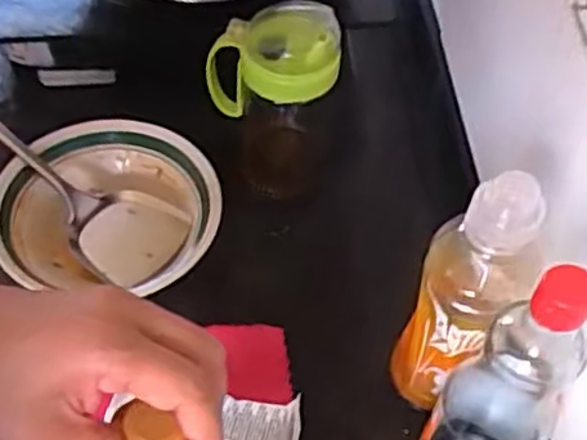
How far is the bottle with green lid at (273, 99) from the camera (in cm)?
69.8
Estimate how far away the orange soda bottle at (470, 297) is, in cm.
51.6
